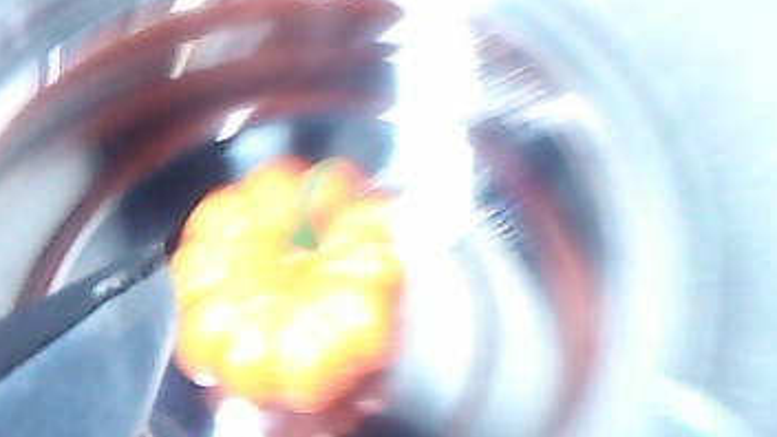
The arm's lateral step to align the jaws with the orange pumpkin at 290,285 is 0.070 meters to the left.
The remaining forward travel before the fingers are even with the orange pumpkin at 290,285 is 0.145 meters.
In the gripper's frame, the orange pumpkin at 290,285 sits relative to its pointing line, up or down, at 0.096 meters down.
